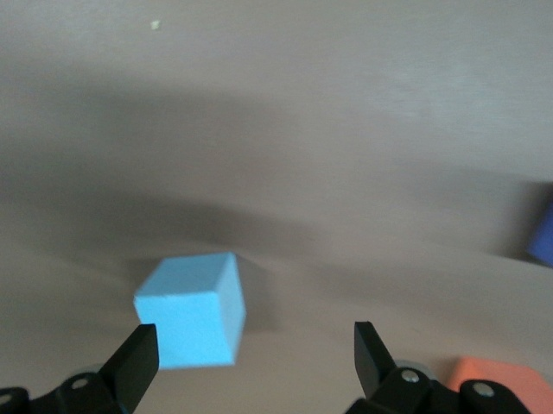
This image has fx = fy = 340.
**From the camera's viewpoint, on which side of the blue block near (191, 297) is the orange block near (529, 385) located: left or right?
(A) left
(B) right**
B

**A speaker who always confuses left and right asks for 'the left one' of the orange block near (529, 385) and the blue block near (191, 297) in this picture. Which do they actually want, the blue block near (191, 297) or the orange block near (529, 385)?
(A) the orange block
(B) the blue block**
A

